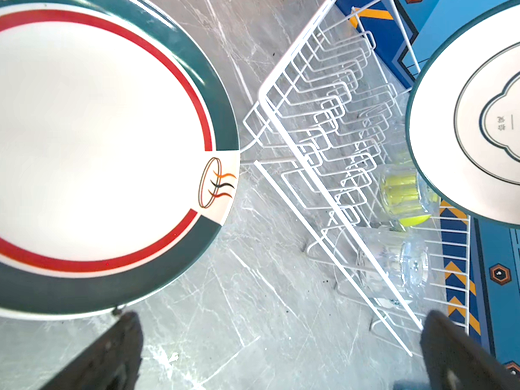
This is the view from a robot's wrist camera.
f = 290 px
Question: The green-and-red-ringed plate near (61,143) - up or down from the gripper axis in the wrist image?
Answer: up

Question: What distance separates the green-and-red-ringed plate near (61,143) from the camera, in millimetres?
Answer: about 184mm

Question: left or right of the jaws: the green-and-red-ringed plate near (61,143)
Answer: left

